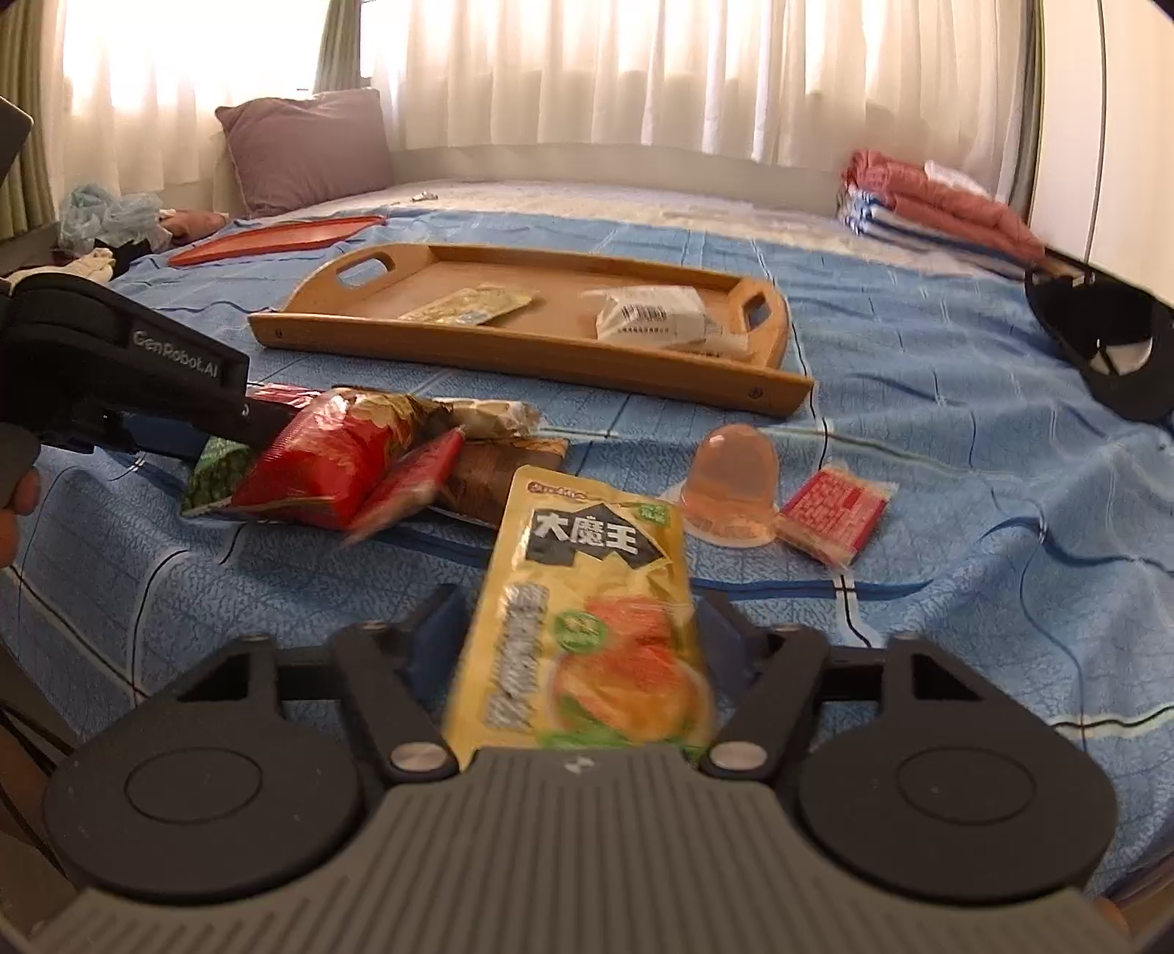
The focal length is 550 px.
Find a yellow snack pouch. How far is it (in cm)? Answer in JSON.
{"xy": [587, 616], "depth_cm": 12.1}
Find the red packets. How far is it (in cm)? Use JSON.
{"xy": [321, 456], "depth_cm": 17.9}
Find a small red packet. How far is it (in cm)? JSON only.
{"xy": [832, 510], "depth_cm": 20.8}
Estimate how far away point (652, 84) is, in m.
1.384
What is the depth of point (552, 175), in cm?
162.8
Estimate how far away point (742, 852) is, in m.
0.041
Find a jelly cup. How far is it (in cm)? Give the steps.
Location: (730, 485)
Opposite edges: (724, 546), (731, 424)
Apparent size = √((731 - 724)² + (546 - 424)²) = 122 px
True size ≈ 4.6 cm
Depth = focal length · true size / apparent size = 550 · 4.6 / 122 = 20.7 cm
